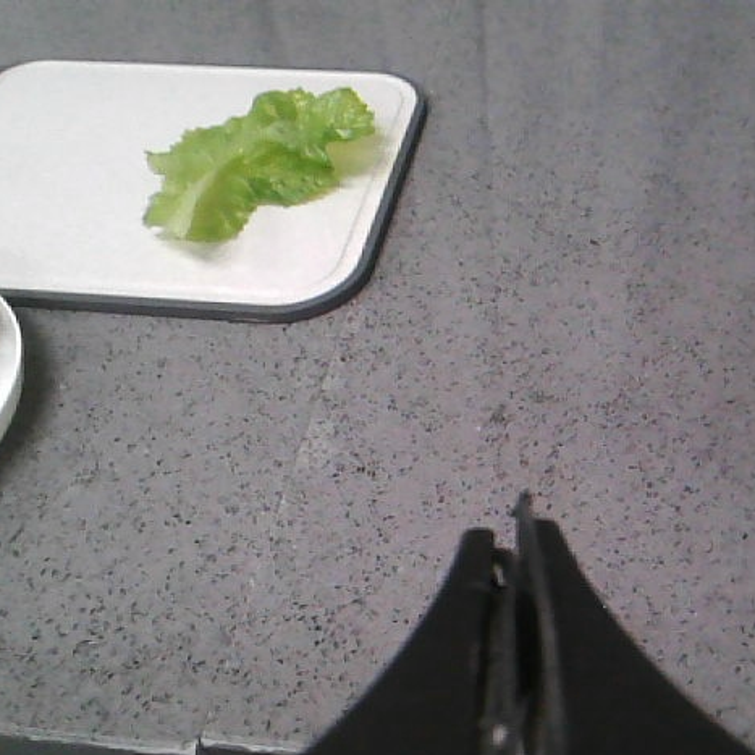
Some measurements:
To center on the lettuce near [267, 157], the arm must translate left.
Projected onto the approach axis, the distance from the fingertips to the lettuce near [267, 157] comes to 37.3 cm.
